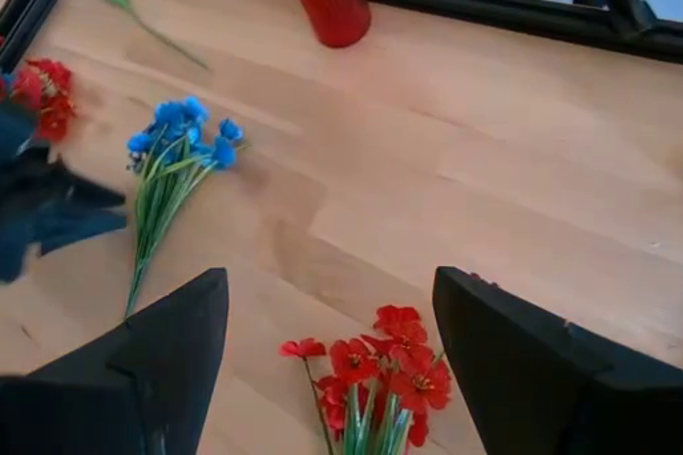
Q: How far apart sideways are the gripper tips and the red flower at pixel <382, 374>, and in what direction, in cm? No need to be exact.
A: Right by 6 centimeters
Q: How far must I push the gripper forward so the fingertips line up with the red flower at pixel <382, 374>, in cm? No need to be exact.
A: 17 centimeters
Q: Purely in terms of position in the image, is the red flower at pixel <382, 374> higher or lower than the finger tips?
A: Lower
